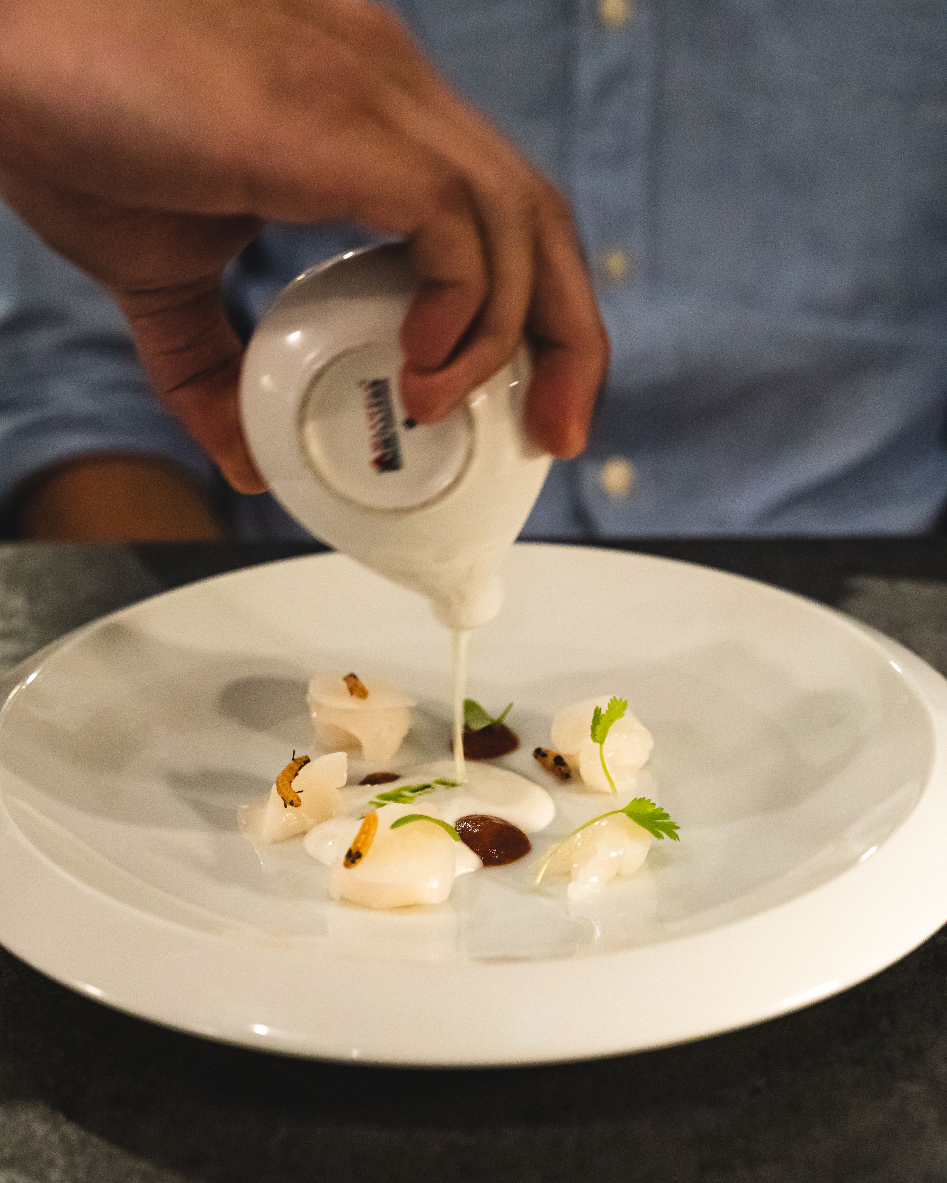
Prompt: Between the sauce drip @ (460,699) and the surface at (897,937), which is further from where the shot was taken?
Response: sauce drip @ (460,699)

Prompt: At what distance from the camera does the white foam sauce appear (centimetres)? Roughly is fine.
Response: 49

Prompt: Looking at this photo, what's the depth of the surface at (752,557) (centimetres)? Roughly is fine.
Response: 69

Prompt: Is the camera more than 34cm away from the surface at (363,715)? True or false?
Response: True

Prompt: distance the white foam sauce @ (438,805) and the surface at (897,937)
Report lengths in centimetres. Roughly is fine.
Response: 15

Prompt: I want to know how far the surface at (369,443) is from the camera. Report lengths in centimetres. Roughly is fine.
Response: 42

